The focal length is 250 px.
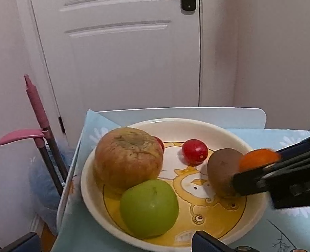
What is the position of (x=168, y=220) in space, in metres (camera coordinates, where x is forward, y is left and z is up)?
(0.207, -0.013, -0.081)

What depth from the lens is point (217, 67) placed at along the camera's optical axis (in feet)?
4.098

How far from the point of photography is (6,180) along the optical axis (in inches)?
33.44

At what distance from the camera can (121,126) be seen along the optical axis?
367mm

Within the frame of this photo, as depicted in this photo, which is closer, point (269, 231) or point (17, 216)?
point (269, 231)

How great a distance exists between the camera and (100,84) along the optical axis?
1.270 m

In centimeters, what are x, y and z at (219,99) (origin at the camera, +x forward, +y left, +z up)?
(134.8, -34.9, 15.4)

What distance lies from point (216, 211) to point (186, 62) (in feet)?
3.494

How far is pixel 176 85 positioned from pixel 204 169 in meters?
1.024

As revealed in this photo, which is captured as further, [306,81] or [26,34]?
[26,34]

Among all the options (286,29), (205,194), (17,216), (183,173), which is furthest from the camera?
(17,216)

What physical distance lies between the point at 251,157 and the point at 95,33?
3.625ft

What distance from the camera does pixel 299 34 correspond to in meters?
0.647

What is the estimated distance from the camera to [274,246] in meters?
0.217

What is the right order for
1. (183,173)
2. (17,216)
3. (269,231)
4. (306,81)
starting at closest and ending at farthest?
(269,231), (183,173), (306,81), (17,216)

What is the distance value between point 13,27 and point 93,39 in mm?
384

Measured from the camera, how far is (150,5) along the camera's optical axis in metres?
1.072

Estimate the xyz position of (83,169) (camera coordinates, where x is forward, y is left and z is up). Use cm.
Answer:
(26.4, 7.8, -4.6)

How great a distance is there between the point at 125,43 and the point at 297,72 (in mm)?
773

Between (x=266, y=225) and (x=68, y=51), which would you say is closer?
(x=266, y=225)

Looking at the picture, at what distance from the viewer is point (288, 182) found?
0.109 meters

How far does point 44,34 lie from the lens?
109.6 centimetres

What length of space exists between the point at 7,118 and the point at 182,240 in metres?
0.931
